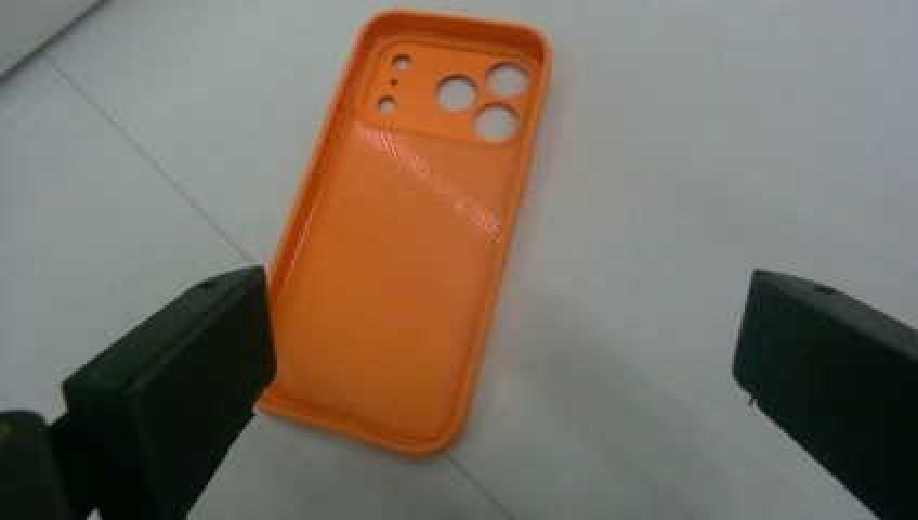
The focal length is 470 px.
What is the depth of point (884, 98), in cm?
16.4
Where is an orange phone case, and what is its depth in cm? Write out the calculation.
Location: (412, 261)
Edges: (298, 198), (508, 250)
Size in the image = √((508 - 298)² + (250 - 198)²) = 216 px
Real size ≈ 7.7 cm
Depth = focal length · real size / size in the image = 470 · 7.7 / 216 = 16.8 cm
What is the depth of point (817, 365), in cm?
7.5
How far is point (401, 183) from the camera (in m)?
0.172
